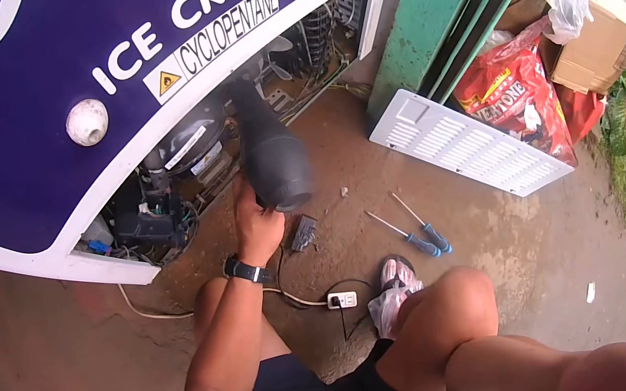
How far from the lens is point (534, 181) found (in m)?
0.808

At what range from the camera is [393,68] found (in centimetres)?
64.0

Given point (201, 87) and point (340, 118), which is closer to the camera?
point (201, 87)

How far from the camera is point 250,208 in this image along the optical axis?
0.428 metres

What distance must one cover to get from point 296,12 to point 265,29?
0.050 m

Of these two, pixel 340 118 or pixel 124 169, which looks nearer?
pixel 124 169

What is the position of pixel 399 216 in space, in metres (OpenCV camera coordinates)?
(0.253, 0.066, 0.872)

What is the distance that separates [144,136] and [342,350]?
76.0 cm

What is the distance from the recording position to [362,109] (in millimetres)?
904

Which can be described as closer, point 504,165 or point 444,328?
point 444,328

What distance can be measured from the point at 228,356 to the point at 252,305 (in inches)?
3.39

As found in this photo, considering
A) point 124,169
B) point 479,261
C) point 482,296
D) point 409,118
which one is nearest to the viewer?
point 124,169

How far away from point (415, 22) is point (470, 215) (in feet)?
2.149

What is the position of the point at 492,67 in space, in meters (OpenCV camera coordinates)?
(0.379, -0.264, 0.517)

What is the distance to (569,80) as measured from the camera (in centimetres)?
60.0

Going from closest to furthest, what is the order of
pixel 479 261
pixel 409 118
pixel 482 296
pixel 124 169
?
1. pixel 124 169
2. pixel 482 296
3. pixel 409 118
4. pixel 479 261

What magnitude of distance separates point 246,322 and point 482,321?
325 mm

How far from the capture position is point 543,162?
690mm

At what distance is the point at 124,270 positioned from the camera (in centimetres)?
38.6

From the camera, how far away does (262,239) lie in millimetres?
425

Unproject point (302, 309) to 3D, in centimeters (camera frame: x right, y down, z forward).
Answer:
(-3.5, 31.8, 80.6)

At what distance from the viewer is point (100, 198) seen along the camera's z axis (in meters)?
0.266

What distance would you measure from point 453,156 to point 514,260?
0.440 metres
